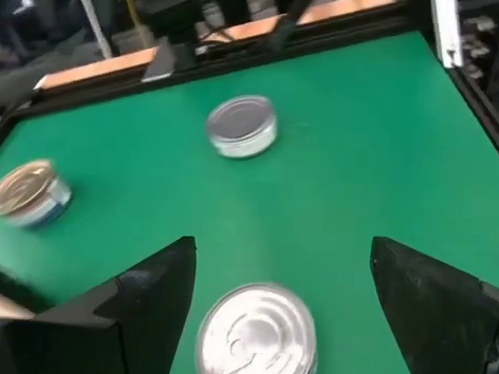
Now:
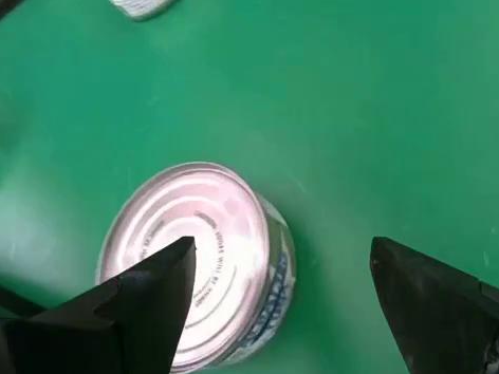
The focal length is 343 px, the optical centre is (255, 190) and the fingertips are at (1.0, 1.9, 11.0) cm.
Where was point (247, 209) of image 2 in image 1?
[302, 322]
